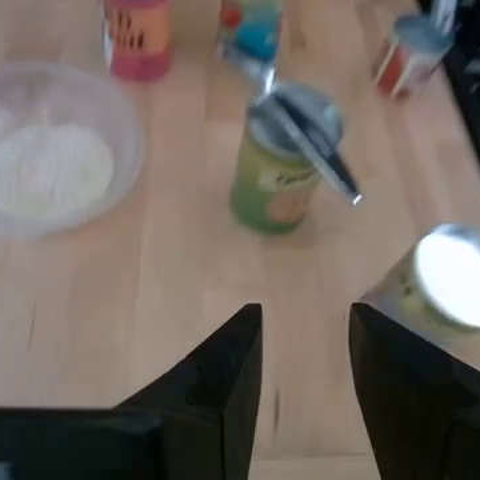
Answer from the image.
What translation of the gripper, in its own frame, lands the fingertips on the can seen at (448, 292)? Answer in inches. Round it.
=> Right: 4 inches, then down: 2 inches, then forward: 5 inches.
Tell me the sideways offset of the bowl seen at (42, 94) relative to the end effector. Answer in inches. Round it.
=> Left: 7 inches.
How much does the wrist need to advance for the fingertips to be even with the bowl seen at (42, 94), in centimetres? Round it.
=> Roughly 27 centimetres.
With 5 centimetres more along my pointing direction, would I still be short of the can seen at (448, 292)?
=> Yes.
